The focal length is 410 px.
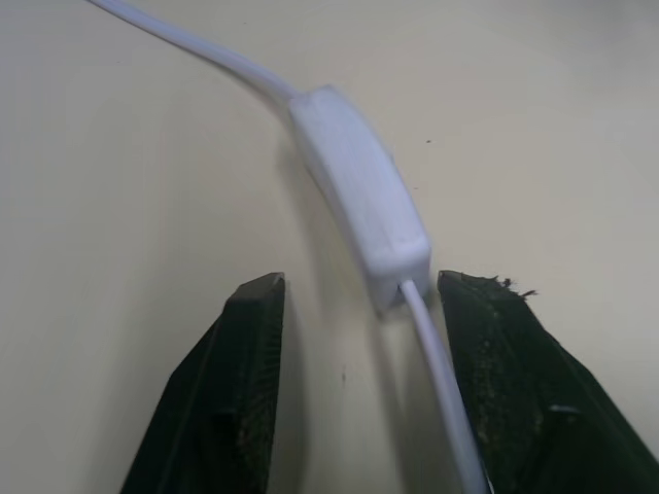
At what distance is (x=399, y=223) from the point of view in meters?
0.087

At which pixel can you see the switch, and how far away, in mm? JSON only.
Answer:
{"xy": [359, 197], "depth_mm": 94}

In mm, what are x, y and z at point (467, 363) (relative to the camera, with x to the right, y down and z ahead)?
(26, 22, 77)

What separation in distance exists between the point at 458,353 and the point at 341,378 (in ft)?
0.097

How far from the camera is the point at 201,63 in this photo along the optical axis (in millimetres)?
150

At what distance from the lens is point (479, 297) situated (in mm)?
77

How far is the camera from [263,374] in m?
0.073

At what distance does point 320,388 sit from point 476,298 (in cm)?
4.3

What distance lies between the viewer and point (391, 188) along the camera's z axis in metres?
0.094

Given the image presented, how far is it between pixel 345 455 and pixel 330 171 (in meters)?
0.065

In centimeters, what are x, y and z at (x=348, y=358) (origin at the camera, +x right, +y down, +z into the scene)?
(0.5, 2.7, 9.9)

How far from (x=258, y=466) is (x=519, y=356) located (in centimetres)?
4.7

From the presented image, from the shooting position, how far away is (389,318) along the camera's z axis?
0.102m

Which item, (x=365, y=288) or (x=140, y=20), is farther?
(x=140, y=20)

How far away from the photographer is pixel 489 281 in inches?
3.41

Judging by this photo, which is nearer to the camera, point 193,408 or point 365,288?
point 193,408

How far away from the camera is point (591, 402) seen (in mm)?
61

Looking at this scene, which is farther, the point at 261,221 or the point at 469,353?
the point at 261,221

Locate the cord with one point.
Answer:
(438, 382)
